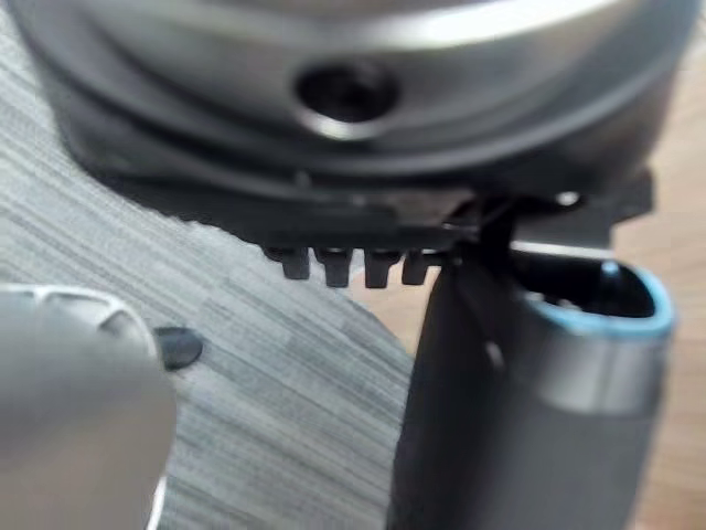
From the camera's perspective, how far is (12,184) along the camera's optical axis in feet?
1.558

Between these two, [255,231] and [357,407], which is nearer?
[255,231]

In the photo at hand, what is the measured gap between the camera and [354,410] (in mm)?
618

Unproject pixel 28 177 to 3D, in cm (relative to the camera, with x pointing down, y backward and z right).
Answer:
(-16.6, -48.4, -51.4)

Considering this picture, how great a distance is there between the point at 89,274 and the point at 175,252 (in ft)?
0.395

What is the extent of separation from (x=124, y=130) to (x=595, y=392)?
0.215 feet

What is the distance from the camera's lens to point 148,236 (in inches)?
21.07

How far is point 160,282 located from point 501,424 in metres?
0.603

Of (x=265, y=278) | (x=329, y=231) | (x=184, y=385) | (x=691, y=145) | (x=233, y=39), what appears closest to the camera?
(x=233, y=39)

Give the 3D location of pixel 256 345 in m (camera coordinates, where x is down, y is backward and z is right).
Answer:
(0.104, -0.572, -0.194)

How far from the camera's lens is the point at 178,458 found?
50.1cm

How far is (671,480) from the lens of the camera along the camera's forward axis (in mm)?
367

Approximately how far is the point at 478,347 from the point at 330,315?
593 millimetres

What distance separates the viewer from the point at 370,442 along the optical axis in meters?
0.619

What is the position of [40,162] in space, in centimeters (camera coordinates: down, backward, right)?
(-19.1, -49.3, -50.4)

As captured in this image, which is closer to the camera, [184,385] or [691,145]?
[691,145]

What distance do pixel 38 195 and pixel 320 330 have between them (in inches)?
19.10

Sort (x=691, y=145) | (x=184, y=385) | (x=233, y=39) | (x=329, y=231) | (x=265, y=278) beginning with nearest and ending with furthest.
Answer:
(x=233, y=39)
(x=329, y=231)
(x=691, y=145)
(x=184, y=385)
(x=265, y=278)

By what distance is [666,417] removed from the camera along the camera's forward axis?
29.8cm

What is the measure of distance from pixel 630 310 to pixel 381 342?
0.631 meters

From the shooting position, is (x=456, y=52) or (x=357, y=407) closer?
(x=456, y=52)

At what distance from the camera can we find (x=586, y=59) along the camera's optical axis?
0.037 metres

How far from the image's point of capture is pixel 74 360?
0.156 m
